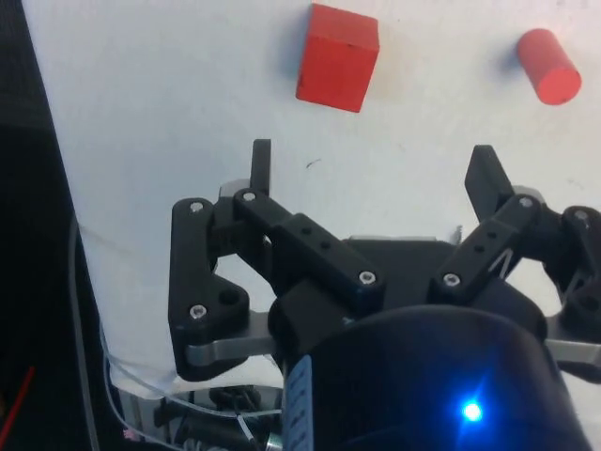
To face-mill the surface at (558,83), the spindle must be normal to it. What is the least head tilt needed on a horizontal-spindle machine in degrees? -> 87
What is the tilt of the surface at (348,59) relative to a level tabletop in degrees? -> 3
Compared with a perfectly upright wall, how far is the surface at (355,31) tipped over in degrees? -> 1
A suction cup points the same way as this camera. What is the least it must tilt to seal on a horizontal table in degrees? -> 42
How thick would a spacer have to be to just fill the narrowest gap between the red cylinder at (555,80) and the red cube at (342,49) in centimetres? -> 10.4
